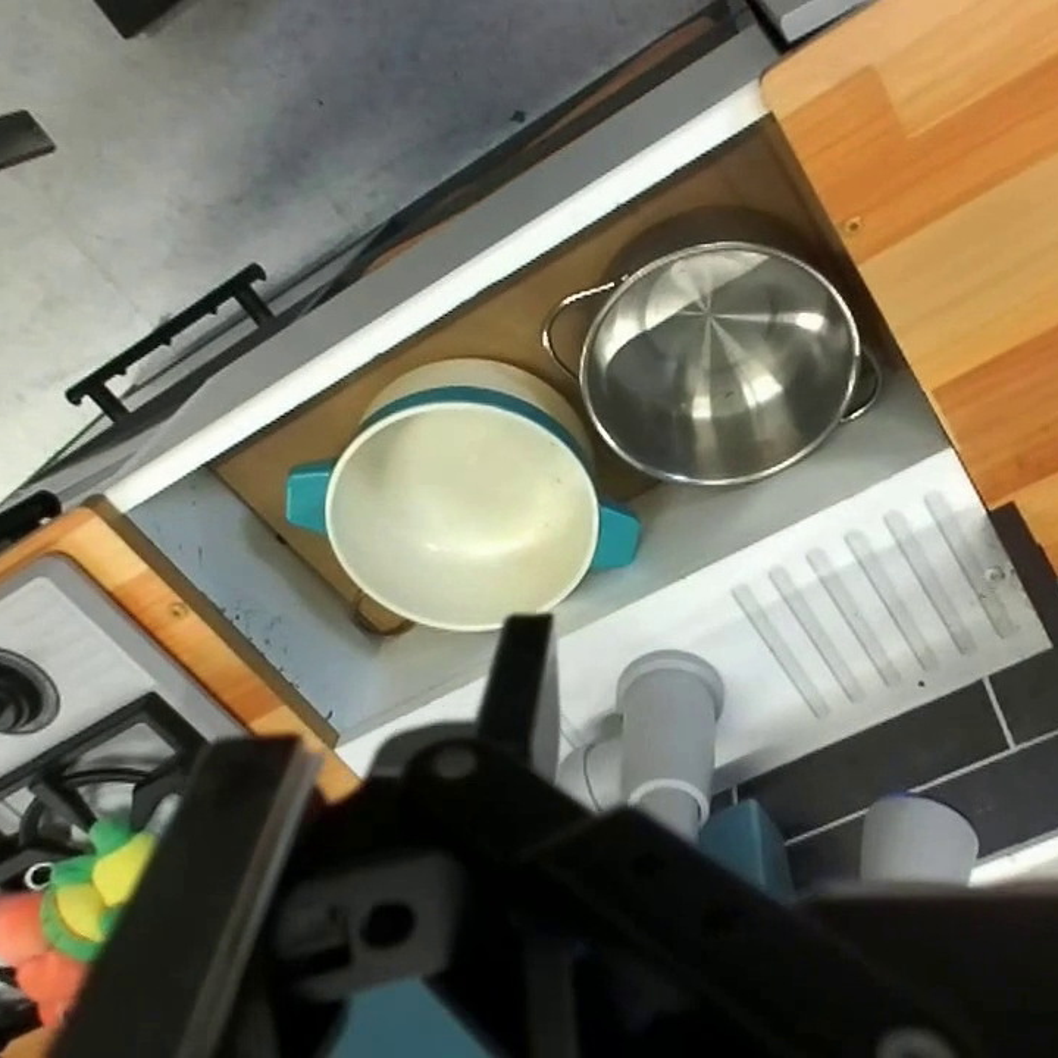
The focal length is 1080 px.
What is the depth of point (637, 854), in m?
0.092
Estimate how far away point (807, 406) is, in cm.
49.2
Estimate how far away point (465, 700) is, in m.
0.514
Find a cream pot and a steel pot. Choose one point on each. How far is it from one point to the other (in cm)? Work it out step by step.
Cream pot: pixel (462, 515), depth ≈ 55.3 cm
Steel pot: pixel (723, 363), depth ≈ 49.1 cm
Offset across the image ≈ 14.8 cm
Depth offset = 55.3 - 49.1 = 6.2 cm
Distance = √(offset across the image² + depth offset²) = √(14.8² + 6.2²) = 16.0 cm
